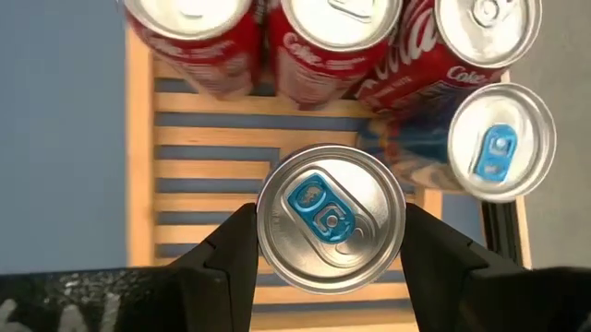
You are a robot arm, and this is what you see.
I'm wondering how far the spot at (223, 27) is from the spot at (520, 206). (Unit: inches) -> 11.6 in
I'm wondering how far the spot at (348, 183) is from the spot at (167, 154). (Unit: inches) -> 7.5 in
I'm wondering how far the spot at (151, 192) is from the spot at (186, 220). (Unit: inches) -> 1.4 in
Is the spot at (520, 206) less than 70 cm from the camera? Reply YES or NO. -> YES
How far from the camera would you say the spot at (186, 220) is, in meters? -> 0.243 m
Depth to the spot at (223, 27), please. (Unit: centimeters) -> 12.6 cm
